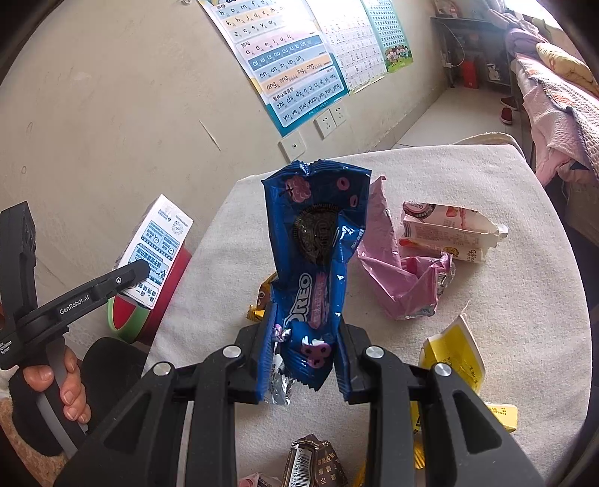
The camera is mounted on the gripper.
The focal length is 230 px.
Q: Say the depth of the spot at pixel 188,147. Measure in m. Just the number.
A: 0.514
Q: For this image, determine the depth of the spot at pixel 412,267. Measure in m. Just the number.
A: 0.174
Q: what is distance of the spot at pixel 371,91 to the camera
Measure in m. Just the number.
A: 0.841
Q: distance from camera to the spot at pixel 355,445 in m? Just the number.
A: 0.126
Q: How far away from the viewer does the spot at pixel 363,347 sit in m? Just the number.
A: 0.081
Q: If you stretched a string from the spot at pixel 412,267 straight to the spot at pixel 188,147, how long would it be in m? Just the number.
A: 0.592
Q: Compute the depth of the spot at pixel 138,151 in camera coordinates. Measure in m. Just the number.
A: 0.428
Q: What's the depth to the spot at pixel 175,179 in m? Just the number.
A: 0.527
